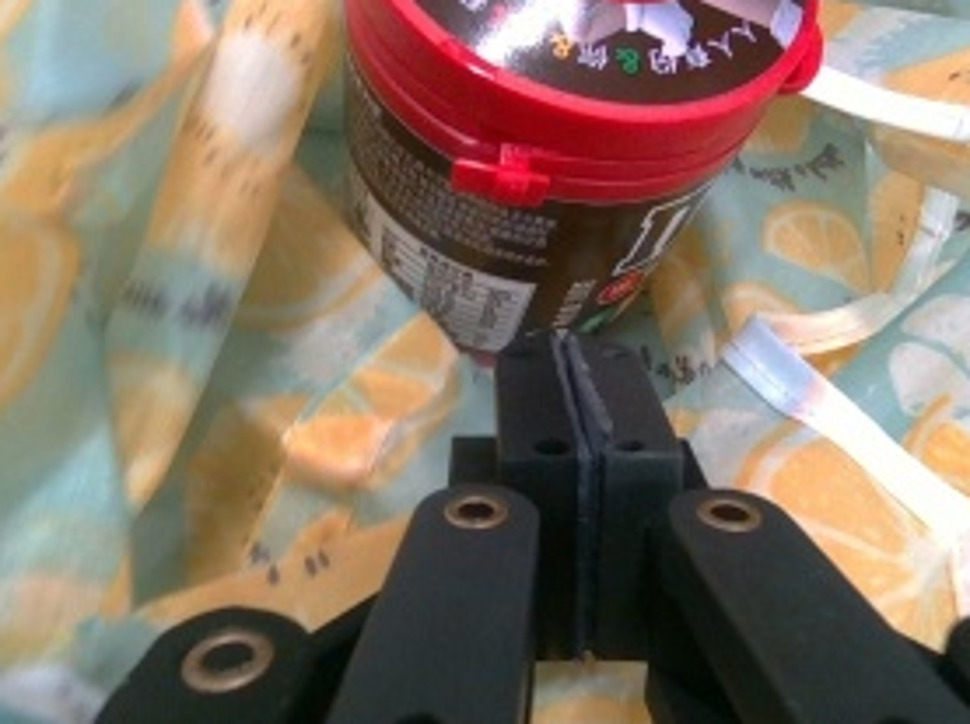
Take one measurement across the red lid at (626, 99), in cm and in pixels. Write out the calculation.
Real size ≈ 4.9 cm
Edge pixels: (383, 99), (768, 99)
Size in pixels = 768 − 383 = 385 px
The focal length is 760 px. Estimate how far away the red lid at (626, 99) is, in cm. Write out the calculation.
Distance from the camera = focal length × real size ÷ size in pixels = 760 × 4.9 ÷ 385 = 9.7 cm
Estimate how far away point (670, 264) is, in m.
0.156
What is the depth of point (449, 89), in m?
0.091
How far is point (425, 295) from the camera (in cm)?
13.0
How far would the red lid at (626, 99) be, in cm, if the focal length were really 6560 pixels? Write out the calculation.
Distance from the camera = focal length × real size ÷ size in pixels = 6560 × 4.9 ÷ 385 = 83.5 cm
